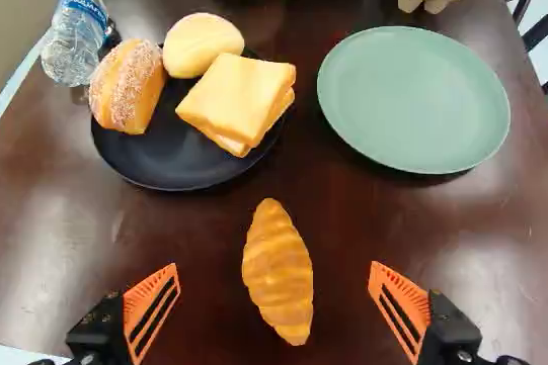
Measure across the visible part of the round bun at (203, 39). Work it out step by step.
True size ≈ 10.3 cm
Endpoints: (163, 61), (232, 25)
Size in pixels = √((232 − 163)² + (61 − 25)²) = 78 px
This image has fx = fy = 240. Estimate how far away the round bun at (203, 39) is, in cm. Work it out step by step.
Distance from the camera = focal length × true size ÷ size in pixels = 240 × 10.3 ÷ 78 = 31.7 cm
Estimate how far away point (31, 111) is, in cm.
33.3
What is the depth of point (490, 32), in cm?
38.5
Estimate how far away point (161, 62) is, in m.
0.317
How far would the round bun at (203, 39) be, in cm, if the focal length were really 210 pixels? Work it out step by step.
Distance from the camera = focal length × true size ÷ size in pixels = 210 × 10.3 ÷ 78 = 27.7 cm
